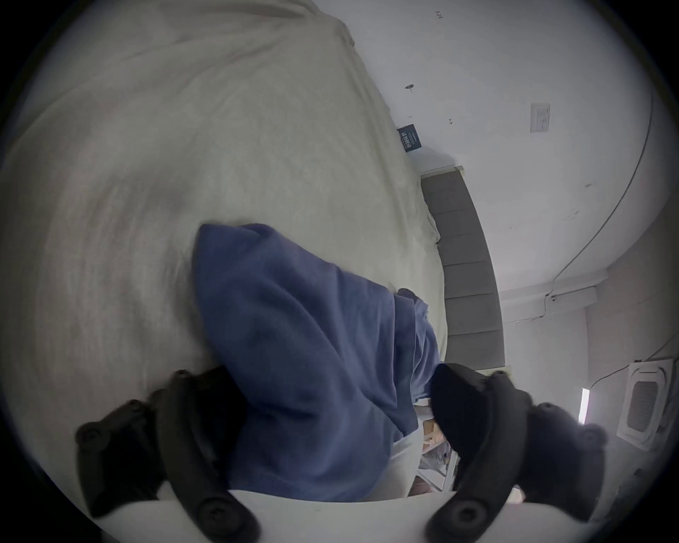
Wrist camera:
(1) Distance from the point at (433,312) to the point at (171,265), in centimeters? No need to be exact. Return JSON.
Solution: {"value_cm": 72}
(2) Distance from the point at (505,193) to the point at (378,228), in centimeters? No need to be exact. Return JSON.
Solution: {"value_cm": 167}
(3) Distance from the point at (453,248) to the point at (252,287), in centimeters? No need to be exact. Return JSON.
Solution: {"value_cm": 100}
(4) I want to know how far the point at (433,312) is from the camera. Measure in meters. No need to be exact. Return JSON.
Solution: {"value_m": 0.64}
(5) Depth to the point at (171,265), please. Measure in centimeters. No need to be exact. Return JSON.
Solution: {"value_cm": 6}
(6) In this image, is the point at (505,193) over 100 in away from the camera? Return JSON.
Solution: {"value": false}
